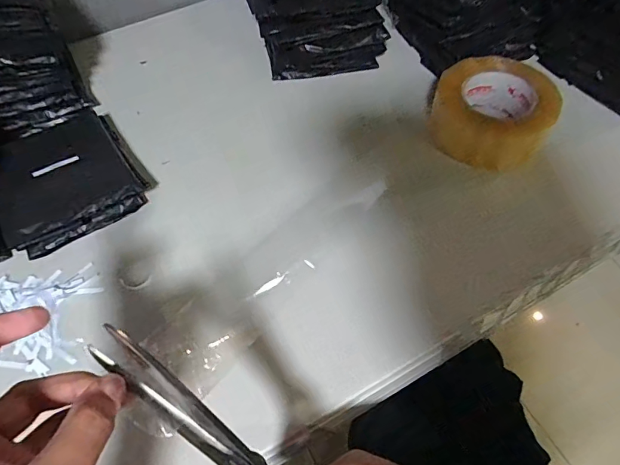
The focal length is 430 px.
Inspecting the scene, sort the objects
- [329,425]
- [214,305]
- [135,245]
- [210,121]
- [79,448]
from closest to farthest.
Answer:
[79,448]
[329,425]
[214,305]
[135,245]
[210,121]

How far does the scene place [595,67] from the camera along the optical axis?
0.528 m

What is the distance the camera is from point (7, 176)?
1.408 ft

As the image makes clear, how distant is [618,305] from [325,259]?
117.1 cm

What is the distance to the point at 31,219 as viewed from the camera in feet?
1.375

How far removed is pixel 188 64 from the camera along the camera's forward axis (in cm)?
59.3

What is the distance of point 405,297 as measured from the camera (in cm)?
42.8

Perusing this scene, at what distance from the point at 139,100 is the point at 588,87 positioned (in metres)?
0.569

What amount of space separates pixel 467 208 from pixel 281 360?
0.856 feet

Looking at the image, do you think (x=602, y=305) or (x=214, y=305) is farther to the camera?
(x=602, y=305)

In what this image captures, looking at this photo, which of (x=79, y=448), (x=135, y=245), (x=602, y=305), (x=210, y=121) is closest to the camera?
(x=79, y=448)

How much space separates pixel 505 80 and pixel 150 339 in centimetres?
47.4

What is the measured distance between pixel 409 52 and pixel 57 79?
17.28 inches

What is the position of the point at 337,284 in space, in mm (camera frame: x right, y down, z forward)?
(27, 52, 429)

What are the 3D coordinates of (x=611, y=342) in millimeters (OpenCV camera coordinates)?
(898, 329, 1251)

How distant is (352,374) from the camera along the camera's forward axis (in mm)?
376

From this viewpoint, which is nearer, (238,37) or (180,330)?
(180,330)

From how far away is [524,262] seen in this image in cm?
42.9

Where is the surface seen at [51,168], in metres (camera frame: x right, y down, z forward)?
(-0.261, -0.063, 0.448)

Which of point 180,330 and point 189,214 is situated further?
point 189,214

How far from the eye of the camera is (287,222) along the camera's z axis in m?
0.461

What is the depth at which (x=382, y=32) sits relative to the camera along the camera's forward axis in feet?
1.852

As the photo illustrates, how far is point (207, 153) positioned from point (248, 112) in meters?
0.079
